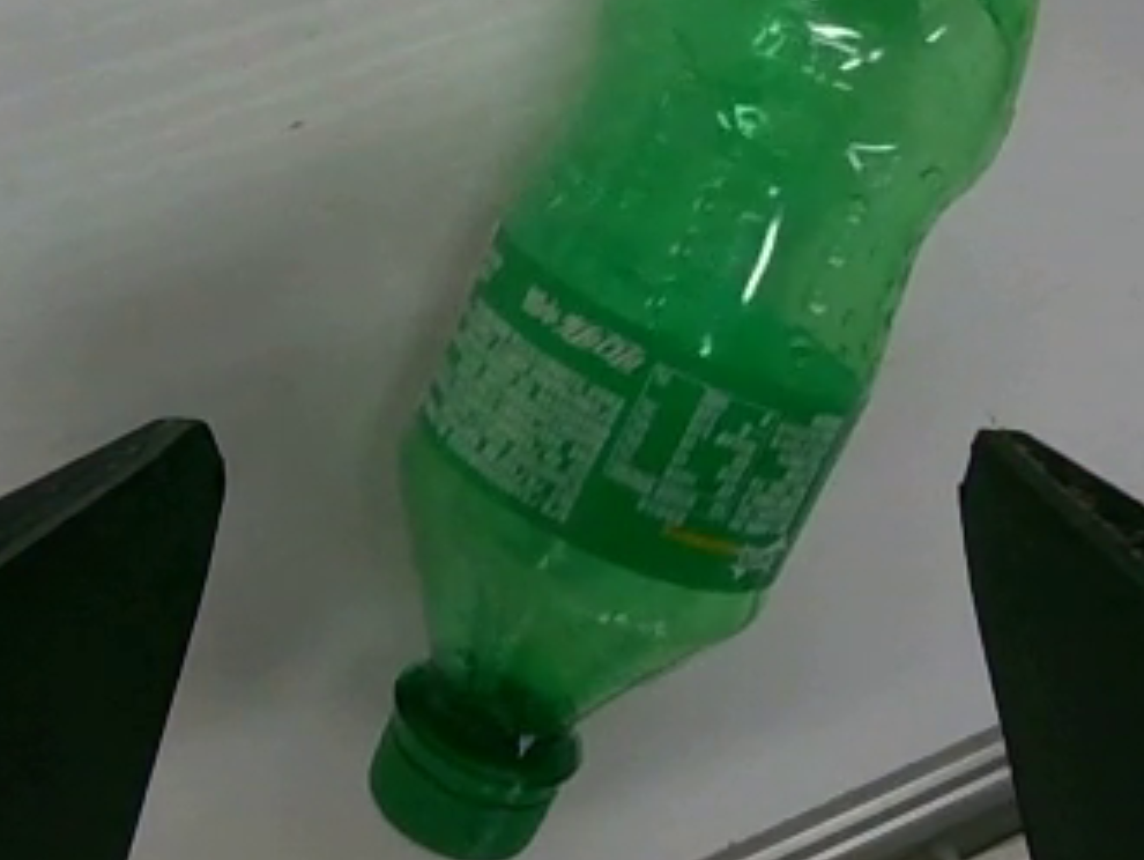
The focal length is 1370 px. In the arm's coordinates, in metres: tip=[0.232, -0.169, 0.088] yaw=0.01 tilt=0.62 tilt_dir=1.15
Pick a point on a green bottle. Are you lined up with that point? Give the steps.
Green bottle: pixel (639, 410)
Going straight down, the gripper lands at: (517, 347)
Gap right in the picture ≈ 0.014 m
Gap up in the picture ≈ -0.006 m
Picture right, in the arm's axes = (cos(yaw), sin(yaw)) = (cos(0.01), sin(0.01)) = (1.000, 0.010)
Picture up, in the arm's axes = (-sin(yaw), cos(yaw)) = (-0.010, 1.000)
Move = gap right · picture right + gap up · picture up = 0.014 · (1.000, 0.010) + (-0.006) · (-0.010, 1.000) = (0.014, -0.006) m
Goal = tip + move = (0.232, -0.169) + (0.014, -0.006) = (0.246, -0.175) m
Distance to move = √(0.014² + (-0.006)²) = 0.015 m
Lined up (within 0.02 m)? 0.015 < 0.02, so yes
